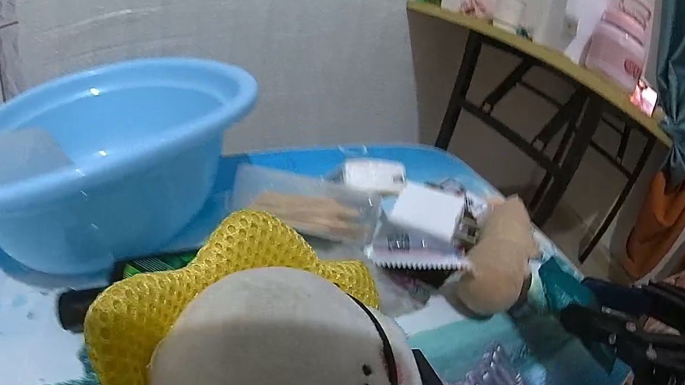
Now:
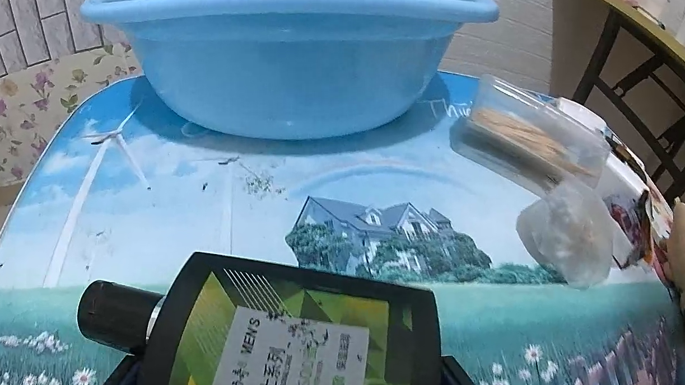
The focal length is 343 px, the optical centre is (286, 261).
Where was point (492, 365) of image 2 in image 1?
out of view
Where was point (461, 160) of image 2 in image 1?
hidden
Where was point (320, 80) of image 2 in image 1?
[82, 225]
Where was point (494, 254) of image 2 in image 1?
hidden
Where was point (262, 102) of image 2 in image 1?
[52, 246]
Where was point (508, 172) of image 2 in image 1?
hidden
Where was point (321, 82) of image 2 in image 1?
[84, 227]
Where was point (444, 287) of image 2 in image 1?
hidden
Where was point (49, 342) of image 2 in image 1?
out of view
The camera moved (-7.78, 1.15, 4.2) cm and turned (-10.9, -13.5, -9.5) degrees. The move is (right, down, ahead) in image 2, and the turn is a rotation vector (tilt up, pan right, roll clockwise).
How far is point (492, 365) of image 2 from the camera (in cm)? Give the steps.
In image 1: out of view, so can't triangulate
Depth ≈ 11.1 cm
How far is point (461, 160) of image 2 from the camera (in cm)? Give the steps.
In image 1: hidden, so can't triangulate
Depth ≈ 18.0 cm
